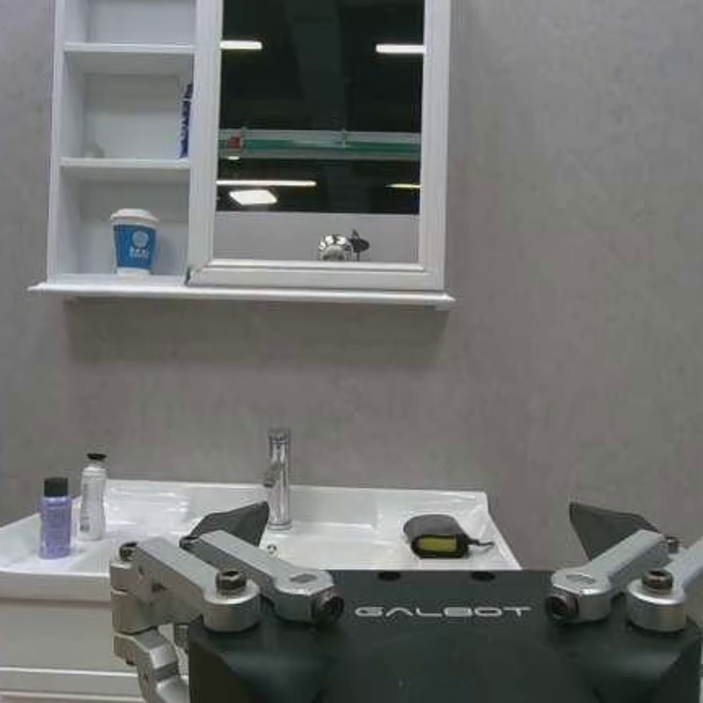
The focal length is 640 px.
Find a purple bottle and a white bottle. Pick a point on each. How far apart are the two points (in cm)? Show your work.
Purple bottle: at (56, 510), depth ≈ 98.0 cm
White bottle: at (95, 474), depth ≈ 109.2 cm
Offset in the image plane ≈ 3.9 cm
Depth offset = 109.2 - 98.0 = 11.2 cm
Distance = √(offset in the image plane² + depth offset²) = √(3.9² + 11.2²) = 11.9 cm
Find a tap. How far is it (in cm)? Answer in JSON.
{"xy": [275, 477], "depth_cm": 112.0}
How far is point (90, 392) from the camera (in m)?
1.313
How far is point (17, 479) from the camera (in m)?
1.317
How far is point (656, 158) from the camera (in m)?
1.288
